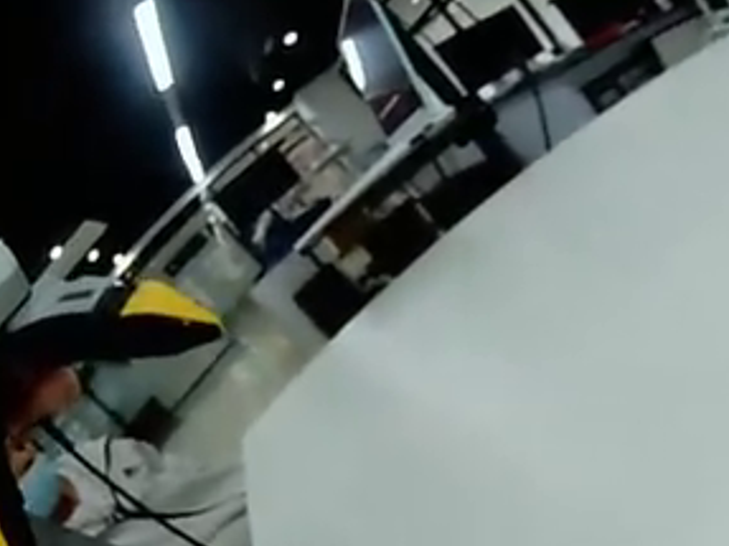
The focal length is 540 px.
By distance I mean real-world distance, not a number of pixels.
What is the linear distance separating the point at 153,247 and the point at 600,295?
4.661 m

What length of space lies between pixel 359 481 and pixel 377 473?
0.016 metres

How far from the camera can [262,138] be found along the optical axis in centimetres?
459.9

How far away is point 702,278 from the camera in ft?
0.681

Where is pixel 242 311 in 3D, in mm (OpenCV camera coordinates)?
(-992, 264, 4323)

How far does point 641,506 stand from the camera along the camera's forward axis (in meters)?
0.132

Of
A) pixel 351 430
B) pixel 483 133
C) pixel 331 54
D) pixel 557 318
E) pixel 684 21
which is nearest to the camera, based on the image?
pixel 557 318

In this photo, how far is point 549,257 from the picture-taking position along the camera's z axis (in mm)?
347

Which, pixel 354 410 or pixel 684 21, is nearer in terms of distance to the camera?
pixel 354 410

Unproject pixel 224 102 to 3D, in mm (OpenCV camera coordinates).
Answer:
(-1183, -1437, 4197)

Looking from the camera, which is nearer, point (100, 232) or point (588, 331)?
point (588, 331)

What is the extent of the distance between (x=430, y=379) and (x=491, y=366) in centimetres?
5.2

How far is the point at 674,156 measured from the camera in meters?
0.362

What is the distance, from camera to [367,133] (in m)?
4.577

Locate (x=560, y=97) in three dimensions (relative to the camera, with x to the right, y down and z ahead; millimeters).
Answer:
(652, -676, 1817)

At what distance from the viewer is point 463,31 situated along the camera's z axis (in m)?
2.323

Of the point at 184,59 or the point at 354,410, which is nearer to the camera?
the point at 354,410

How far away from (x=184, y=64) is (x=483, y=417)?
12.438ft

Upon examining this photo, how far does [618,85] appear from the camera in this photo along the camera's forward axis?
5.917 feet

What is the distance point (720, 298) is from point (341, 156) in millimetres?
4037

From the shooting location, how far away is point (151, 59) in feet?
9.024

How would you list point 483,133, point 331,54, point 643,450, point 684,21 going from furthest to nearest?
point 331,54 → point 684,21 → point 483,133 → point 643,450

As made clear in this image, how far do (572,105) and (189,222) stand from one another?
3.493 m
